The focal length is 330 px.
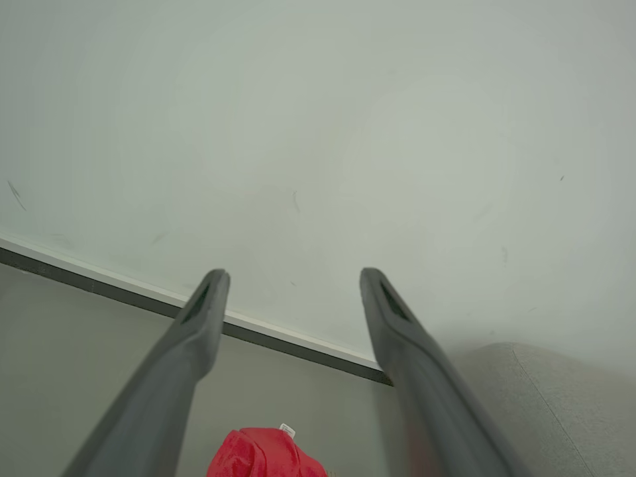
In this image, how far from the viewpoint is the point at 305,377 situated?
0.719 m

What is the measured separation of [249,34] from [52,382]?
1.943 feet

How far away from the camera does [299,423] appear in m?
0.621

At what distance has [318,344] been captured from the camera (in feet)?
2.420

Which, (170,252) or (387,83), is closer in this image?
(387,83)

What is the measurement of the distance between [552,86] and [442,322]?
1.582ft

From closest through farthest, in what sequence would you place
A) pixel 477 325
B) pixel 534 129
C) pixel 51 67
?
1. pixel 51 67
2. pixel 534 129
3. pixel 477 325

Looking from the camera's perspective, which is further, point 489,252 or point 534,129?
point 489,252

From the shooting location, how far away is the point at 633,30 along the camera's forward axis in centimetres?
45.6

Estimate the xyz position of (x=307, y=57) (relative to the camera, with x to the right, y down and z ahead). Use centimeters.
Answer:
(-1.4, -24.6, 43.5)

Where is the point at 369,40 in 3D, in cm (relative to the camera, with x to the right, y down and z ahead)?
(6.8, -26.5, 43.3)

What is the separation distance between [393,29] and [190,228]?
0.437 meters

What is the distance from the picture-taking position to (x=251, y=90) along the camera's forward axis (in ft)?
1.474

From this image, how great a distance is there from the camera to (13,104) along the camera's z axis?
42.1 centimetres

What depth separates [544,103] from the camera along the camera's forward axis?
49.9cm

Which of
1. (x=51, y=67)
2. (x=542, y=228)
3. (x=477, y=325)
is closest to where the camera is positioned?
(x=51, y=67)

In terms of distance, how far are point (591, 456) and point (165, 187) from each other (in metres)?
0.710

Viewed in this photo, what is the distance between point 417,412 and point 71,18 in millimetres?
567

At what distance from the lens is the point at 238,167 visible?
1.664 ft

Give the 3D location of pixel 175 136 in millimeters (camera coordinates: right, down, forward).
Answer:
(-218, -155, 471)

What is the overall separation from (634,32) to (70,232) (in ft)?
3.085

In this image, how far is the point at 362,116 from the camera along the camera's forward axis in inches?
19.05

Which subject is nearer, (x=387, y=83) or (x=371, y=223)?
(x=387, y=83)
